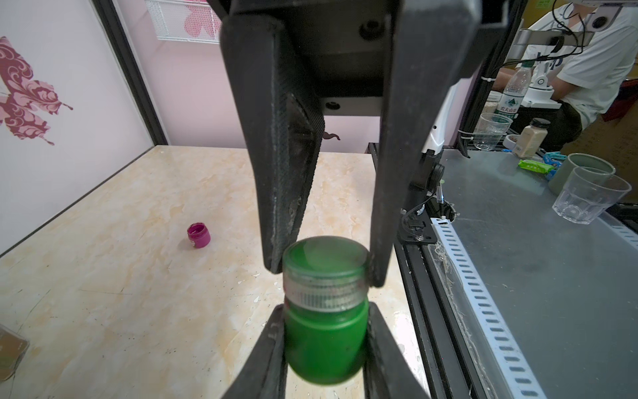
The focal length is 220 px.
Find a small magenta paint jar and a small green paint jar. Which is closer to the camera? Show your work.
Small magenta paint jar: pixel (198, 235), depth ~ 40.4 cm
Small green paint jar: pixel (324, 341), depth ~ 7.3 cm
Comparison: 7.3 < 40.4
Closer to the camera: small green paint jar
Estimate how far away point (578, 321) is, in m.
0.33
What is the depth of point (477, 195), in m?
0.56
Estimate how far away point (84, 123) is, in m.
0.56
